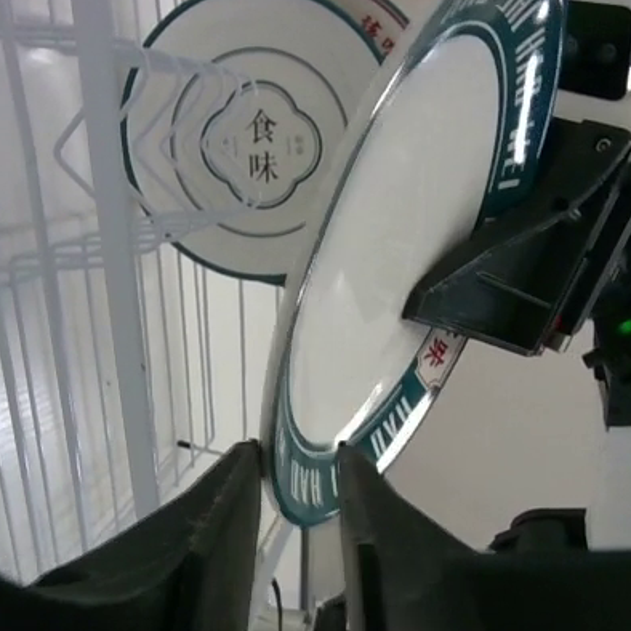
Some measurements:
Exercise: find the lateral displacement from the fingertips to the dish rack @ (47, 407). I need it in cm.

Left 14.7 centimeters.

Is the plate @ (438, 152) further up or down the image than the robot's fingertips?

Up.

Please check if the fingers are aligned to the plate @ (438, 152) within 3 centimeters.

No.

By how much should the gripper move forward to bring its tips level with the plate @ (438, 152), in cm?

10.2 centimeters.

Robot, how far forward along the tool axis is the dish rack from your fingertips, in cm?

13.0 centimeters.

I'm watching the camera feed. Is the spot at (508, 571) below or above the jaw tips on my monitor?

Below.

